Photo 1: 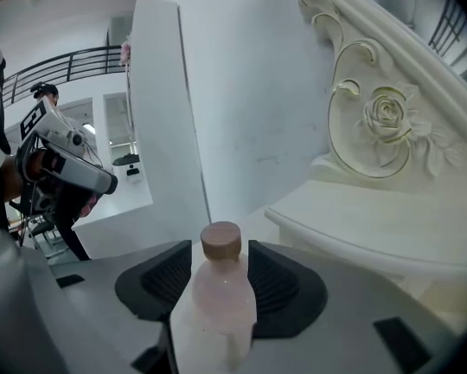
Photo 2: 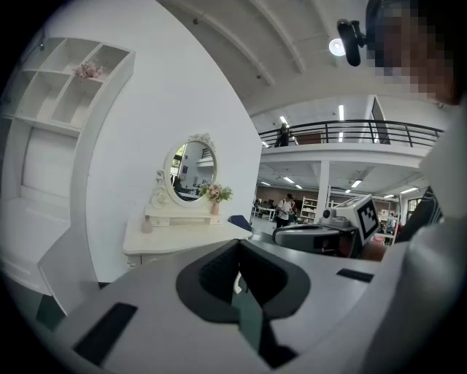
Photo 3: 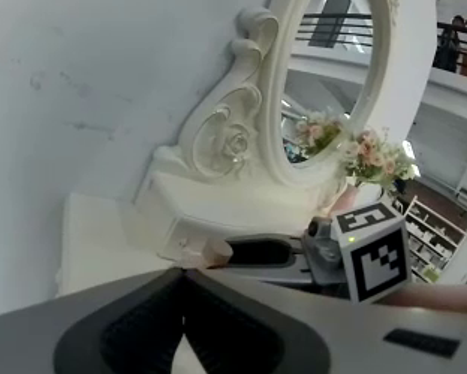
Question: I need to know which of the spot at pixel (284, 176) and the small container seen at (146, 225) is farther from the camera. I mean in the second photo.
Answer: The spot at pixel (284, 176)

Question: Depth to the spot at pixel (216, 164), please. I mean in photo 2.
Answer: 1.123 m

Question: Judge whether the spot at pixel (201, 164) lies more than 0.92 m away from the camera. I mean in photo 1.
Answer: No

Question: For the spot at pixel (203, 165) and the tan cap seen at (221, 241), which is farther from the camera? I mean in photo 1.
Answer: The spot at pixel (203, 165)

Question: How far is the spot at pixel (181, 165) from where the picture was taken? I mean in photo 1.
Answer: 0.540 m

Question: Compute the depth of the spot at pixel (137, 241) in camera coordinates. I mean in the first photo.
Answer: 0.462 m

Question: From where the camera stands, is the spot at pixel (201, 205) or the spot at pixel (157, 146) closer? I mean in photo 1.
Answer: The spot at pixel (157, 146)

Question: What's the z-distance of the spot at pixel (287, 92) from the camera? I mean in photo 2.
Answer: 3.060 m

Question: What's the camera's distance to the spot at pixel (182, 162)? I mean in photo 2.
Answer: 0.921 m

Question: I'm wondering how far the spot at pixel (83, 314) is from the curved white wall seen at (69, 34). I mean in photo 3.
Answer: 0.336 m

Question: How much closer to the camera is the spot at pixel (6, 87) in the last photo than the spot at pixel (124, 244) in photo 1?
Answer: 0.239 m

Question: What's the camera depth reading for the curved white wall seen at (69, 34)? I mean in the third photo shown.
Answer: 0.209 m

